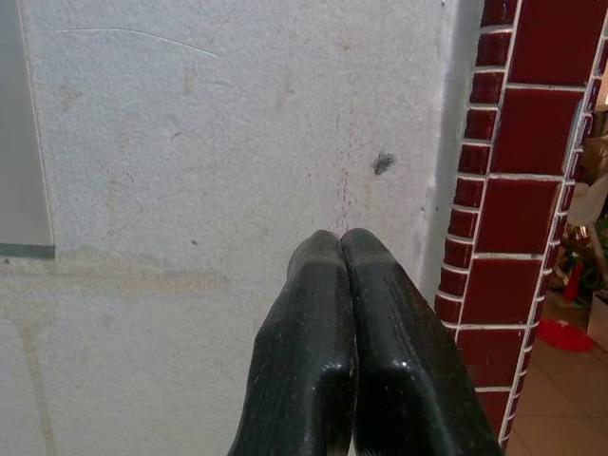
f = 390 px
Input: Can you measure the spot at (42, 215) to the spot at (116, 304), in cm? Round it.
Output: ~8 cm
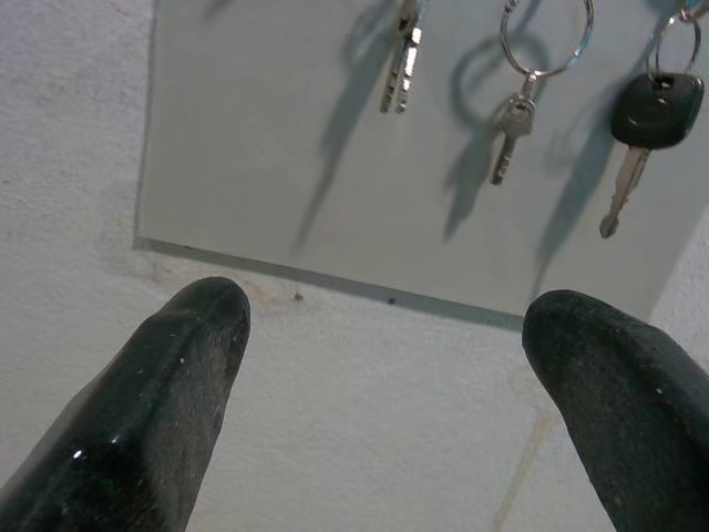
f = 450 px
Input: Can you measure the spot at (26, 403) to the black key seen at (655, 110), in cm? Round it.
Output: ~40 cm
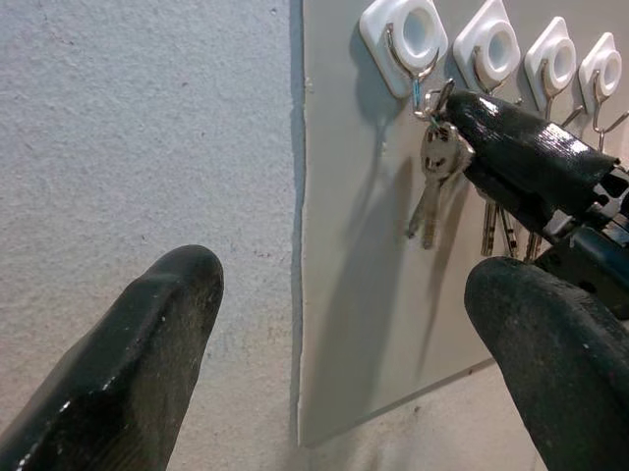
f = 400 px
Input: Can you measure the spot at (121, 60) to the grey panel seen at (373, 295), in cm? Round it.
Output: ~15 cm
